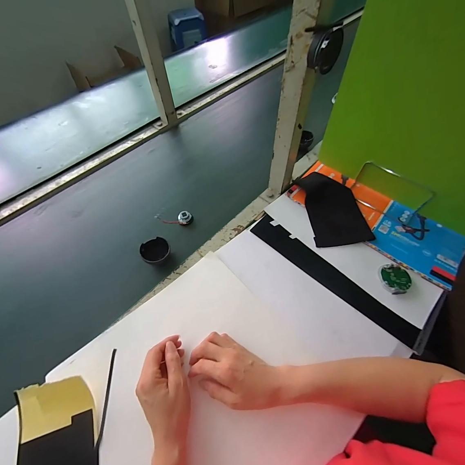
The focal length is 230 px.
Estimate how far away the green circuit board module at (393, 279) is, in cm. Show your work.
Endpoints: (379, 278), (411, 278)
Real span ≈ 6.1 cm
Apparent span = 411 - 379 = 32 px
Depth = focal length * real span / apparent span = 230 * 6.1 / 32 = 43.8 cm
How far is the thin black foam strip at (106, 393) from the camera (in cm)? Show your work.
Endpoints: (115, 348), (97, 449)
Real span ≈ 16.3 cm
Apparent span = sqrt((115 - 97)^2 + (449 - 348)^2) = 103 px
Depth = focal length * real span / apparent span = 230 * 16.3 / 103 = 36.4 cm
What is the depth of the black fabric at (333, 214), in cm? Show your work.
Endpoints: (314, 171), (344, 245)
Real span ≈ 18.6 cm
Apparent span = sqrt((344 - 314)^2 + (245 - 171)^2) = 80 px
Depth = focal length * real span / apparent span = 230 * 18.6 / 80 = 53.5 cm
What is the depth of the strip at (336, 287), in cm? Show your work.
Endpoints: (258, 222), (416, 341)
Real span ≈ 39.4 cm
Apparent span = sqrt((416 - 258)^2 + (341 - 222)^2) = 198 px
Depth = focal length * real span / apparent span = 230 * 39.4 / 198 = 45.8 cm
